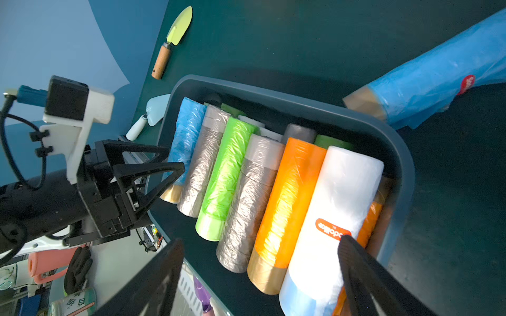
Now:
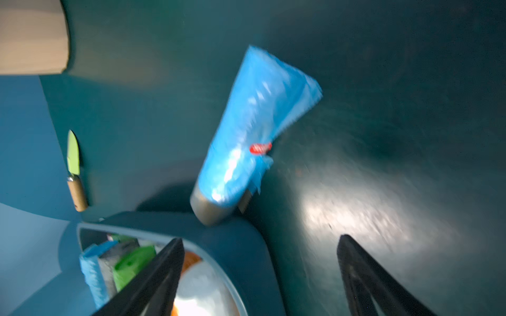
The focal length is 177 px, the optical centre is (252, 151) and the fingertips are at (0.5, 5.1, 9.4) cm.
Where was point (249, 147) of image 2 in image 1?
[466, 75]
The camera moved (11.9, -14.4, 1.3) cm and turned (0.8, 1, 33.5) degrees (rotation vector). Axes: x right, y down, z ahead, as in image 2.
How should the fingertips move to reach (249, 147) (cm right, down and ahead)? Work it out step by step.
In image 1: (466, 75)
Lens distortion: small
Corrected for the turn = (466, 75) rotated by (-0.8, -1, -33.5) degrees = (383, -22)
Shift in y = -22 - 147 = -169 px
Pixels from centre = -22 - 151 = -173 px
Depth = (focal length · move down - pixels from centre · move ahead) / shift = (177 · (-14.4) - (-173) · 1.3) / (-169) = (-2548.8 - (-224.9)) / (-169) = -2323.9 / (-169) = 13.8 cm
Right of the camera = (x - centre x) · depth / focal length = (249 - 252) · 13.8 / 177 = -0.2 cm
Down from the camera = (y - centre y) · depth / focal length = (147 - 151) · 13.8 / 177 = -0.3 cm
Offset = (right, down, depth) - fingertips = (-0.2, -0.3, 13.8) - (0.5, 5.1, 9.4) = (-0.7, -5.4, 4.4) cm
Is that point where the fingertips would close? no
